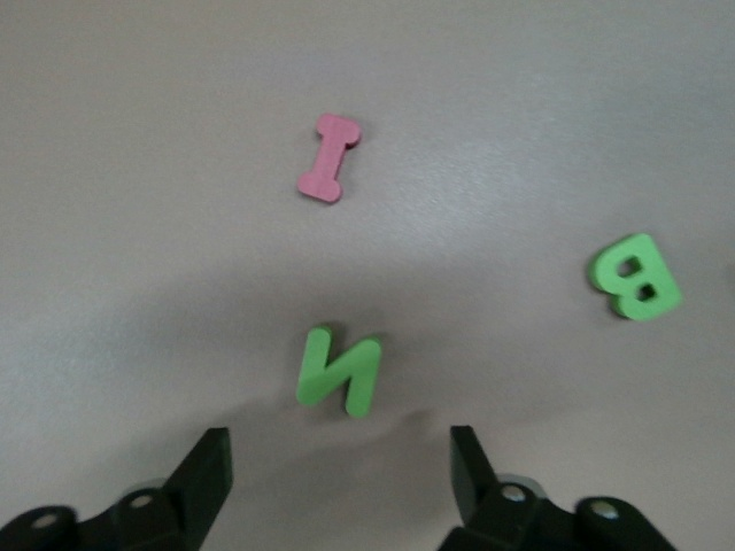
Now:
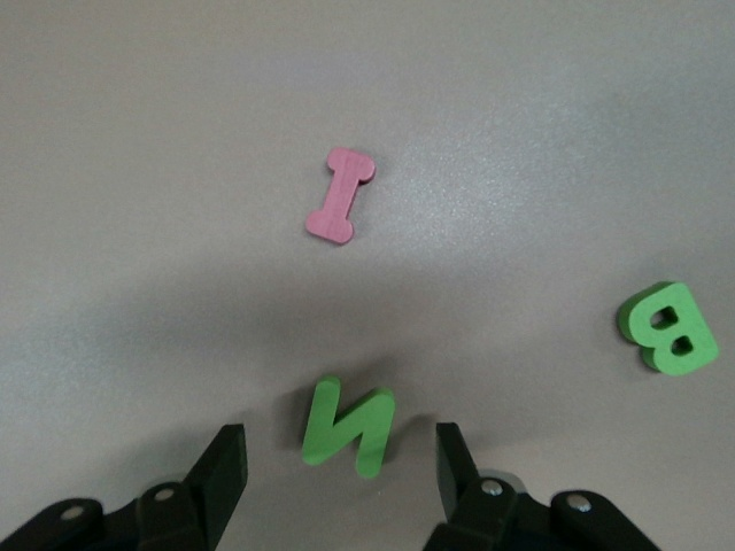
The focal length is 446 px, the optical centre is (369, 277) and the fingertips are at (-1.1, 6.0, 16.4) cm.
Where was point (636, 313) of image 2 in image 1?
[604, 263]
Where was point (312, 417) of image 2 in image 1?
[306, 360]
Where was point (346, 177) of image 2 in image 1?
[334, 141]
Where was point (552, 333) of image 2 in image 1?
[527, 284]
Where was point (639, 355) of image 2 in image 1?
[607, 302]
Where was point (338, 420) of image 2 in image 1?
[329, 363]
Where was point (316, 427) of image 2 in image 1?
[309, 370]
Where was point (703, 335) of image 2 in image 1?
[666, 283]
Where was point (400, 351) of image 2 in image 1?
[387, 310]
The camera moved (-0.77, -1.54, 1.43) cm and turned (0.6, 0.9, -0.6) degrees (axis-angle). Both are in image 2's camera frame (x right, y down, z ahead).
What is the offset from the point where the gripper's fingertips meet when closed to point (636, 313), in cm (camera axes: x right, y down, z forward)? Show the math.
Same point in image 1: (604, 263)
Lens distortion: small
With the camera's turn undone = (604, 263) rotated by (-0.6, -0.9, 0.6) degrees = (595, 270)
Disparity in y = 270 - 313 = -43 px
Pixels from centre = 270 - 277 = -7 px
Depth = (focal length * move down - pixels from centre * move ahead) / disparity = (446 * (-1.54) - (-7) * 1.43) / (-43) = (-686.84 - (-10.01)) / (-43) = -676.83 / (-43) = 15.7 cm
Right of the camera = (x - centre x) * depth / focal length = (636 - 369) * 15.7 / 446 = 9.4 cm
Down from the camera = (y - centre y) * depth / focal length = (313 - 277) * 15.7 / 446 = 1.3 cm
From the fingertips = (right, down, depth) - fingertips = (9.4, 1.3, 15.7) - (-1.1, 6.0, 16.4) = (10.5, -4.7, -0.7) cm
If I closed now, would that point be between the fingertips? no
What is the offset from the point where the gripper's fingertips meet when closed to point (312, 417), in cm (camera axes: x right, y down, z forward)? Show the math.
Same point in image 1: (306, 360)
Lens distortion: small
With the camera's turn undone = (306, 360) rotated by (-0.6, -0.9, 0.6) degrees = (298, 364)
Disparity in y = 364 - 417 = -53 px
Pixels from centre = 364 - 277 = 87 px
Depth = (focal length * move down - pixels from centre * move ahead) / disparity = (446 * (-1.54) - 87 * 1.43) / (-53) = (-686.84 - 124.41) / (-53) = -811.25 / (-53) = 15.3 cm
Right of the camera = (x - centre x) * depth / focal length = (312 - 369) * 15.3 / 446 = -2.0 cm
Down from the camera = (y - centre y) * depth / focal length = (417 - 277) * 15.3 / 446 = 4.8 cm
From the fingertips = (right, down, depth) - fingertips = (-2.0, 4.8, 15.3) - (-1.1, 6.0, 16.4) = (-0.9, -1.2, -1.1) cm
If I closed now, would that point be between the fingertips? maybe
